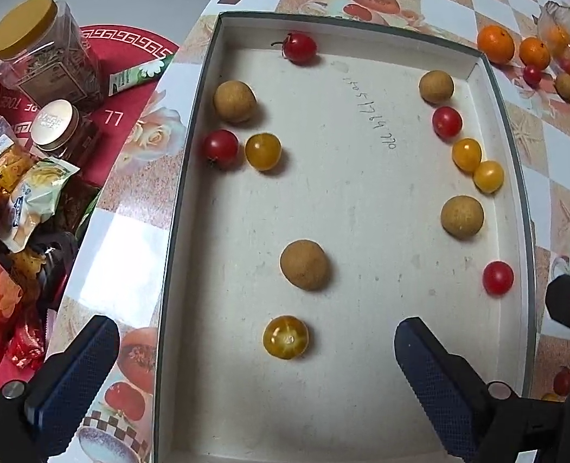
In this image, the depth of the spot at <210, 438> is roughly 0.162 m.
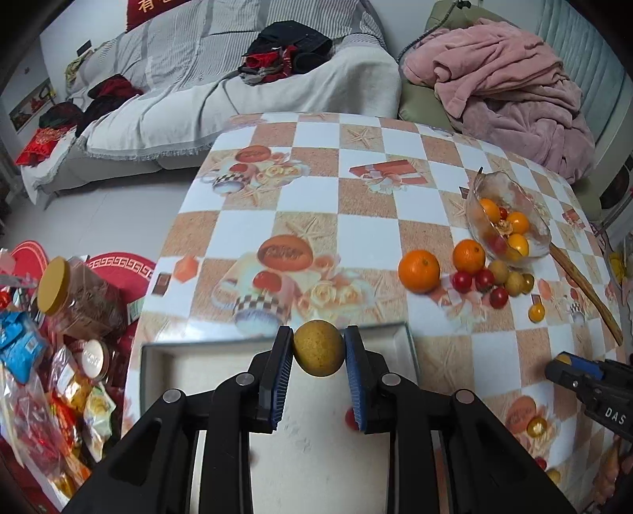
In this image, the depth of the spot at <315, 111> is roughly 0.594 m.
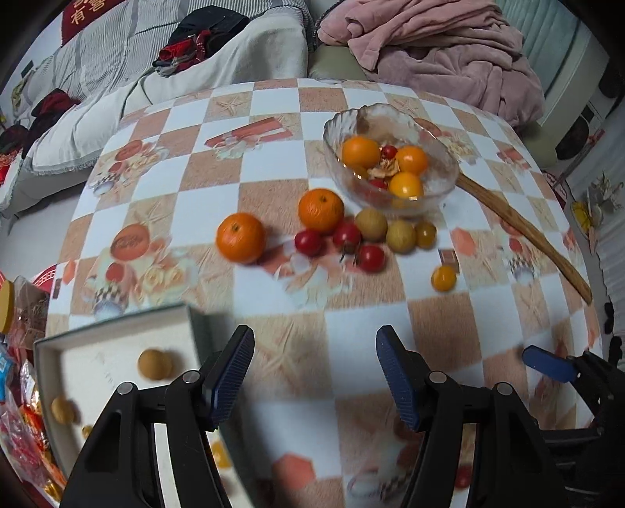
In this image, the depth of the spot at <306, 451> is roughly 0.132 m.
